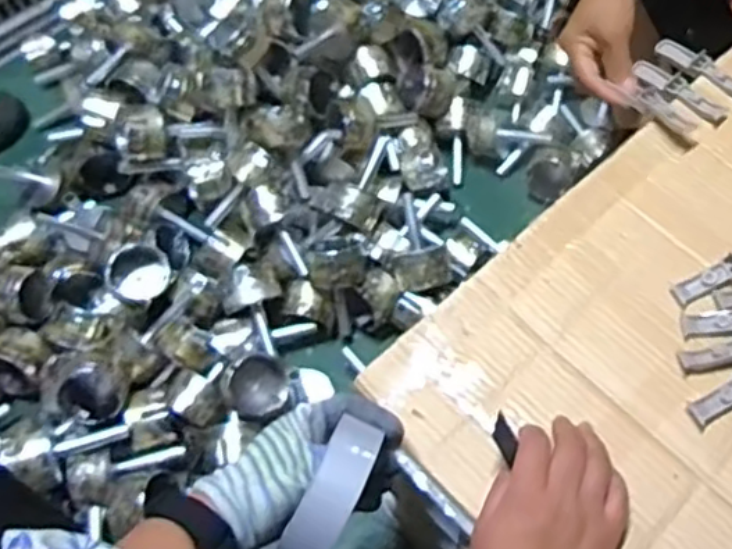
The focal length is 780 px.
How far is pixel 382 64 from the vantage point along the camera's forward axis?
95.9 centimetres

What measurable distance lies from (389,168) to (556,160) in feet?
0.680

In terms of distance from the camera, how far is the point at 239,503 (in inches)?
20.74

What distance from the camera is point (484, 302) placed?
60.3cm

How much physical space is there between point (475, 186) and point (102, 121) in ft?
1.494

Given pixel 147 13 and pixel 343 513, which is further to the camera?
pixel 147 13

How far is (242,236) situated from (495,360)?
1.418 feet

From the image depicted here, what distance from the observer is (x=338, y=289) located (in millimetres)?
871

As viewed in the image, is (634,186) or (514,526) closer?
(514,526)

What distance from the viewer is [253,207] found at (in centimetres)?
88.7

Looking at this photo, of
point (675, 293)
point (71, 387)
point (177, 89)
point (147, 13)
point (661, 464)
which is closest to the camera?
point (661, 464)

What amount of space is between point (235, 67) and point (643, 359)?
22.44 inches

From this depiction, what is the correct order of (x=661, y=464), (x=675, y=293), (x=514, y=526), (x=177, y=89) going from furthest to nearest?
1. (x=177, y=89)
2. (x=675, y=293)
3. (x=661, y=464)
4. (x=514, y=526)

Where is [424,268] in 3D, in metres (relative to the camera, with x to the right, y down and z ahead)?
(0.064, -0.006, 0.844)

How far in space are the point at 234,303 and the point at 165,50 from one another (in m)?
0.352

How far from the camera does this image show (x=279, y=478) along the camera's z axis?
536mm

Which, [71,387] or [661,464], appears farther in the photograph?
[71,387]

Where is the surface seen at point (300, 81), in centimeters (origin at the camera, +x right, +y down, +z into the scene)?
(-7.7, -23.5, 97.2)

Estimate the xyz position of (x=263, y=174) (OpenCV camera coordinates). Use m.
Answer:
(-0.110, -0.111, 0.892)

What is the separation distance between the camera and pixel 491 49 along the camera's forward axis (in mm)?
1034

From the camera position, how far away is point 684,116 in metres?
0.667

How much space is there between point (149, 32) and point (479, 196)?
0.458m

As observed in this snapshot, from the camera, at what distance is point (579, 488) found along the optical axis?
0.486 metres
